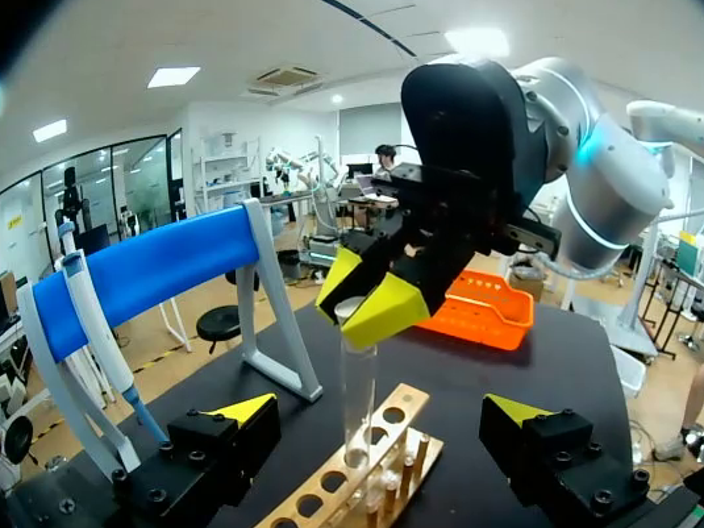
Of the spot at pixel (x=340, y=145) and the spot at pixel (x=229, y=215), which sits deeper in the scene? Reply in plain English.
Between the spot at pixel (x=229, y=215) and the spot at pixel (x=340, y=145), the one that lies farther from the camera is the spot at pixel (x=340, y=145).
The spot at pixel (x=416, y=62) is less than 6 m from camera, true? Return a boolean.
True
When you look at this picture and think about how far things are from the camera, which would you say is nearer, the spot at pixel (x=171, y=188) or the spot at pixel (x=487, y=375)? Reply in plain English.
Between the spot at pixel (x=171, y=188) and the spot at pixel (x=487, y=375), the one that comes first in depth is the spot at pixel (x=487, y=375).
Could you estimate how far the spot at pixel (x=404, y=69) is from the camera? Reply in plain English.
The spot at pixel (x=404, y=69) is at a depth of 3.24 m.
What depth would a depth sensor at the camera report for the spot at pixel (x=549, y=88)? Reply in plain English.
The camera sees the spot at pixel (x=549, y=88) at a depth of 0.14 m.
